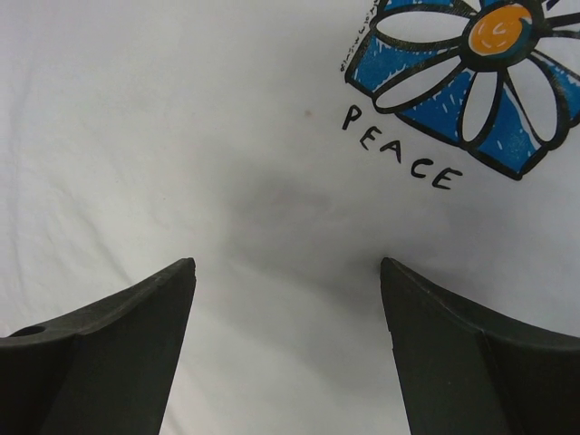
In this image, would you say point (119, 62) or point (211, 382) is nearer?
point (119, 62)

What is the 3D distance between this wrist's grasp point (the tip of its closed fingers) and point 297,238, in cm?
2.0

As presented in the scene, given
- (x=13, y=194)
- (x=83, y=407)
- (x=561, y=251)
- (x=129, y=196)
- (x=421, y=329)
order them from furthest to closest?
(x=13, y=194)
(x=129, y=196)
(x=561, y=251)
(x=421, y=329)
(x=83, y=407)

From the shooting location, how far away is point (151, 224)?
0.199 meters

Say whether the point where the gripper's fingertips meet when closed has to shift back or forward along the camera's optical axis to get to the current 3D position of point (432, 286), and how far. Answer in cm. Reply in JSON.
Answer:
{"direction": "back", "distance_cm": 4.0}

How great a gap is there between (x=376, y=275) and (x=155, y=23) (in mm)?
151

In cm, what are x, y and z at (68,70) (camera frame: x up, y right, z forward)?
(8.2, -12.0, 19.1)

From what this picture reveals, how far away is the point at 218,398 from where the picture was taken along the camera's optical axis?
0.221 meters

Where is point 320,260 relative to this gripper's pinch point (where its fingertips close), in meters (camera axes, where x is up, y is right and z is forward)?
(0.001, 0.015, 0.014)

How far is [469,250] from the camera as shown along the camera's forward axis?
13.6 centimetres

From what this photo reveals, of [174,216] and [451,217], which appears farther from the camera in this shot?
[174,216]

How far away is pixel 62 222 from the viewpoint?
23.1cm

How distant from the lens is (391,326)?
0.132 meters

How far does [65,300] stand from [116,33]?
0.189 m

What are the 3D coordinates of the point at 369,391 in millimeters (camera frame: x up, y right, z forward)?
(-83, 39, 173)

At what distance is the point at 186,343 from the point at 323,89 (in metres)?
0.167

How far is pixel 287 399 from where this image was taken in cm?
19.7

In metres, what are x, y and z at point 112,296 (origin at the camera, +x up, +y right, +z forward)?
(-0.021, -0.050, 0.100)

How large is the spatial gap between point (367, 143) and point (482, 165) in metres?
0.042

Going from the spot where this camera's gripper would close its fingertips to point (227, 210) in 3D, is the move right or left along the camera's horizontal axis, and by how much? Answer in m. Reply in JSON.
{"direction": "left", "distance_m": 0.030}

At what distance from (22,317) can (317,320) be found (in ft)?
0.863

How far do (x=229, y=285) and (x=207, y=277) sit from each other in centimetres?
1.5

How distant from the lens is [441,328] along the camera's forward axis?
0.291 ft

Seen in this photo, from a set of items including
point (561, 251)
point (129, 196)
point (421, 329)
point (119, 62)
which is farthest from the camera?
point (129, 196)

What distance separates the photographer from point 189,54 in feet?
0.522

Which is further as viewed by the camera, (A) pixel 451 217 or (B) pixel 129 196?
(B) pixel 129 196

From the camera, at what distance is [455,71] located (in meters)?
0.121
